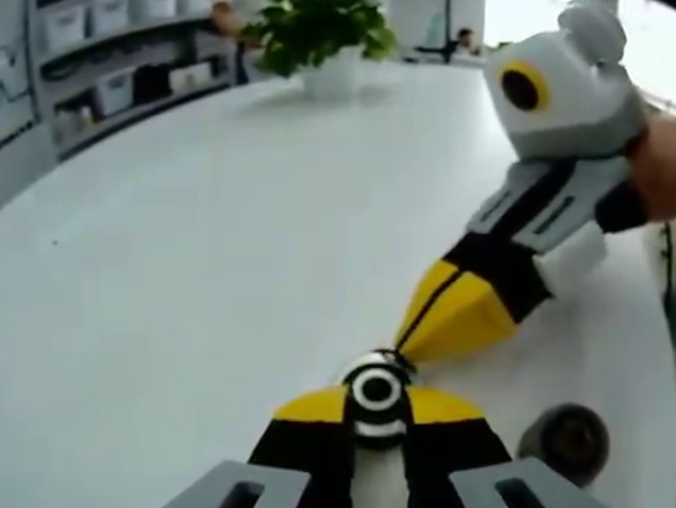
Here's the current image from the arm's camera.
Operator: Can you see whether the spot at pixel (466, 33) or the spot at pixel (547, 109) is farther from the camera?
Robot: spot at pixel (466, 33)
Operator: Depth reading at the spot at pixel (633, 137)? (Unit: centimeters) Digits only.
Robot: 8.7
Operator: Estimate the distance from the camera to the spot at pixel (541, 23). (Unit: centimeters) Digits only.
Robot: 287.9
Operator: Checking: how far is the spot at pixel (256, 113) from my camera right now? (Unit: centimeters) Digits only.
Robot: 62.5
Operator: Need to know how much deeper the spot at pixel (265, 134) is than the spot at pixel (587, 379). (Unit: centimeters) Digits only.
Robot: 35.9
